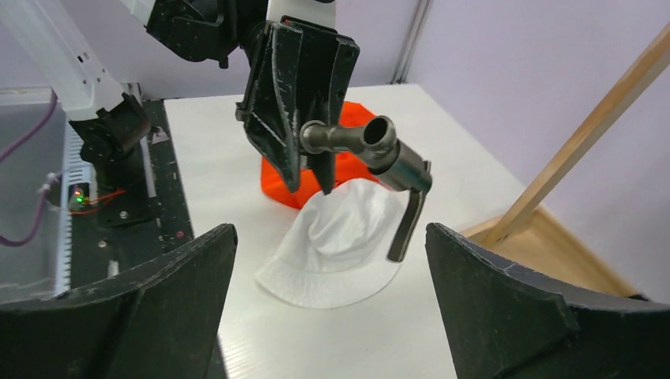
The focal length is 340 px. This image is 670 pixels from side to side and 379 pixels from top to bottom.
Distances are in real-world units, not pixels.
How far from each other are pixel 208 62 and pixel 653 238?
0.951 metres

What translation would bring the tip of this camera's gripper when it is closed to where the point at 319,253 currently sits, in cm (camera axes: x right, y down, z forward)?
(-1.8, 7.5, 34.6)

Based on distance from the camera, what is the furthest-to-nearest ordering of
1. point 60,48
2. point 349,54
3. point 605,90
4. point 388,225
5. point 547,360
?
point 605,90
point 388,225
point 60,48
point 349,54
point 547,360

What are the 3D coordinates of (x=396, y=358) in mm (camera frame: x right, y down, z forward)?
(83, 221, 449)

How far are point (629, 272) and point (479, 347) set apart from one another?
2.412ft

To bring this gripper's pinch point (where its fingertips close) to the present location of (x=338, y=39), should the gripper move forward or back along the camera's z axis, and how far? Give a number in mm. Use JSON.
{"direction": "forward", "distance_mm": 119}

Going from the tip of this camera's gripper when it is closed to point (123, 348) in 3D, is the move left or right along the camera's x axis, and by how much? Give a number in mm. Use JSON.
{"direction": "left", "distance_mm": 42}

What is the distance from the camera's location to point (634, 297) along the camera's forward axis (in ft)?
1.745

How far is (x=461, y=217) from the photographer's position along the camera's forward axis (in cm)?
66.0

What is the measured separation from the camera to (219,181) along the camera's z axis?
608 millimetres

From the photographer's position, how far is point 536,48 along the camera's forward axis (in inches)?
27.48

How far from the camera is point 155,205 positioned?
545 mm

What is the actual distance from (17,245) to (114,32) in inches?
17.71

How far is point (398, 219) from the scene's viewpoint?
58.9cm

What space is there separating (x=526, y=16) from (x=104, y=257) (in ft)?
2.882

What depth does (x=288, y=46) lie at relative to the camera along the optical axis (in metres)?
0.248

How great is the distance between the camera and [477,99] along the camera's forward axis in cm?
84.7

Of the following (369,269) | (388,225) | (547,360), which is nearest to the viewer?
(547,360)

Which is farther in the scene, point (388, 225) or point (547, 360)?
point (388, 225)

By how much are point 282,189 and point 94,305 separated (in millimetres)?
525

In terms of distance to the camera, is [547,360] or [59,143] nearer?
[547,360]

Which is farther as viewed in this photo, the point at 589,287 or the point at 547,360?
the point at 589,287

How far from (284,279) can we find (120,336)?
16.14 inches

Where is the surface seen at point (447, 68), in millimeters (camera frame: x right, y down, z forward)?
(306, -329, 912)

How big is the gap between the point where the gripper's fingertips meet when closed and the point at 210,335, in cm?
6.2

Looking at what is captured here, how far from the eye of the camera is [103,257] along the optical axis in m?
0.464

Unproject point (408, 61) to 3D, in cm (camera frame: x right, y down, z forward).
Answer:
(22.5, -39.0, 102.5)
